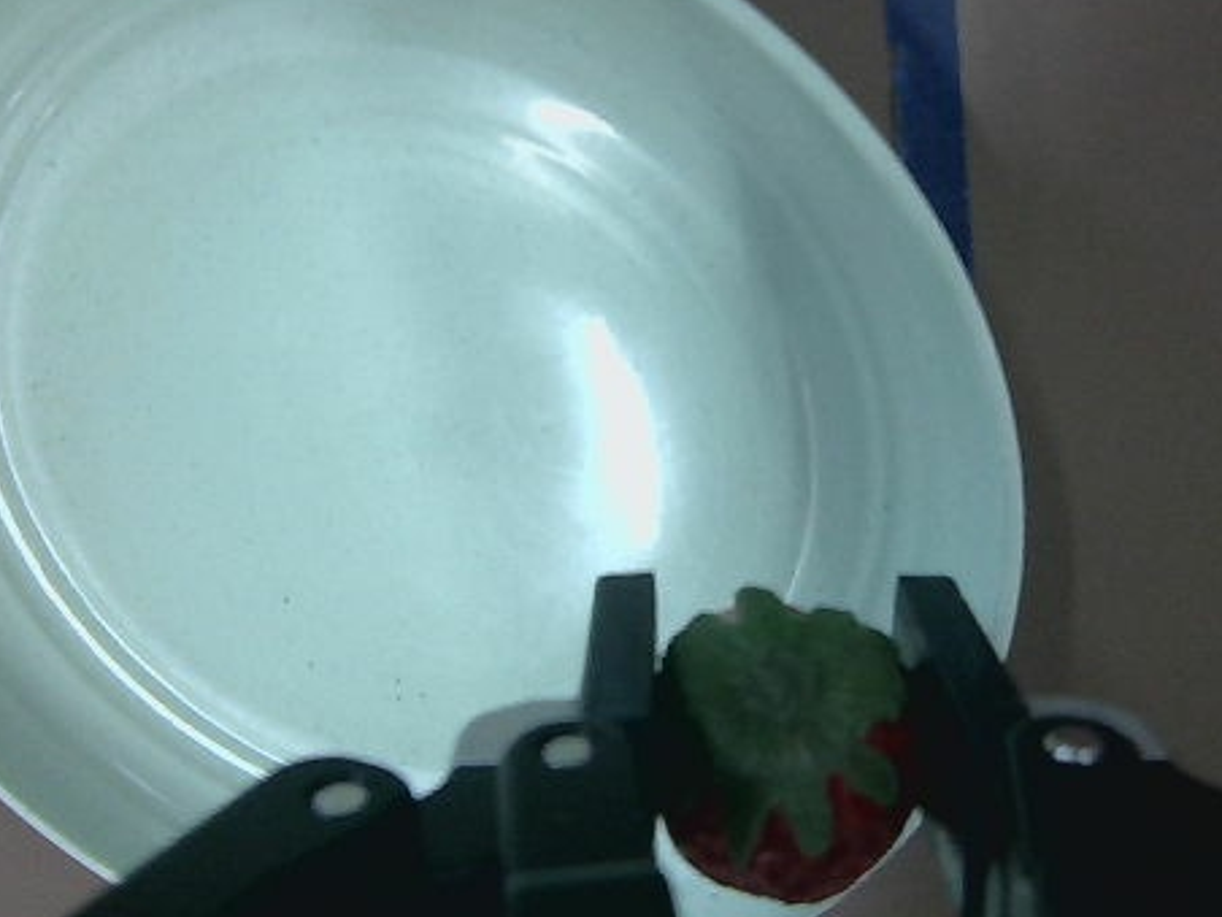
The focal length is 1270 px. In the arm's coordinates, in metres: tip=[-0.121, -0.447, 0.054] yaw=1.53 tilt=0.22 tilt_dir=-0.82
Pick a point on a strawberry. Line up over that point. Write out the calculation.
Strawberry: pixel (785, 774)
Where the gripper would land: (783, 656)
Gap right in the image ~ 0.003 m
Gap up in the image ~ 0.004 m
Image right, in the arm's axes = (cos(yaw), sin(yaw)) = (cos(1.53), sin(1.53)) = (0.041, 0.999)
Image up, in the arm's axes = (-sin(yaw), cos(yaw)) = (-0.999, 0.041)
Move = gap right * image right + gap up * image up = 0.003 * (0.041, 0.999) + 0.004 * (-0.999, 0.041) = (-0.004, 0.003) m
Goal = tip + move = (-0.121, -0.447) + (-0.004, 0.003) = (-0.125, -0.444) m
Distance to move = sqrt((-0.004)**2 + 0.003**2) = 0.005 m
Lined up already (within 0.02 m)? 0.005 < 0.02, so yes
